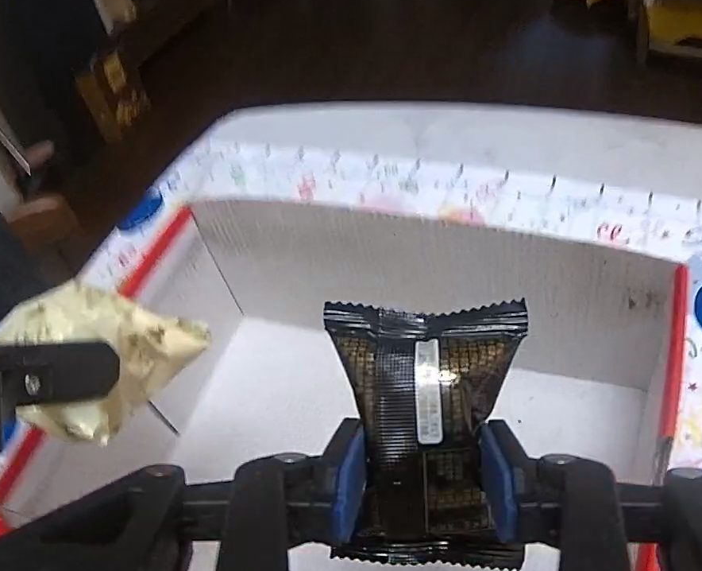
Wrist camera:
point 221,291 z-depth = 39.1 cm
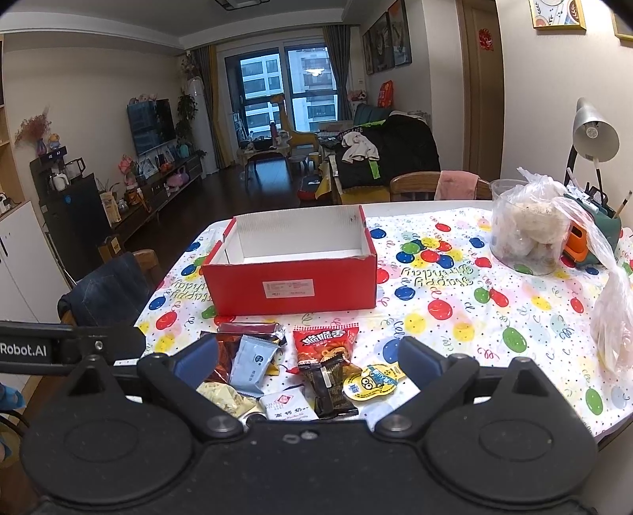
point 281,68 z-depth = 423.3 cm
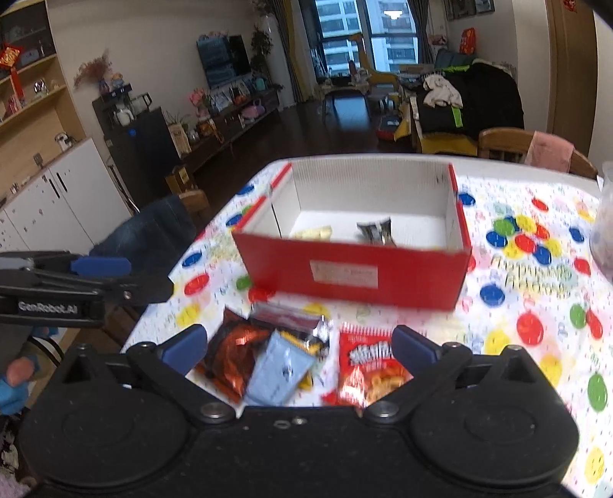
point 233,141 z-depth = 334.6 cm
